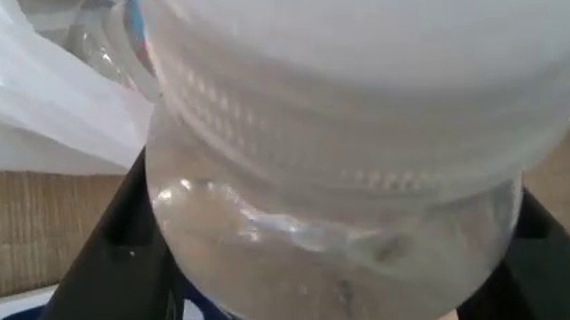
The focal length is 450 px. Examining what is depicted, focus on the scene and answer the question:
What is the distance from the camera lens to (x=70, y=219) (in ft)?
0.70

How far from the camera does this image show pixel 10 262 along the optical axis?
0.19 metres

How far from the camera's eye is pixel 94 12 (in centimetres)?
23.9

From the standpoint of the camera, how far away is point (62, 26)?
0.22 meters

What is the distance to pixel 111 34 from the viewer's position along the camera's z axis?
8.65 inches

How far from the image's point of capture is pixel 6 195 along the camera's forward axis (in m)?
0.19

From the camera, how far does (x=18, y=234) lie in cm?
19.2

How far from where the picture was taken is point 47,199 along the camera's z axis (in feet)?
0.68

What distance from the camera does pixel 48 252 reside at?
0.20 m
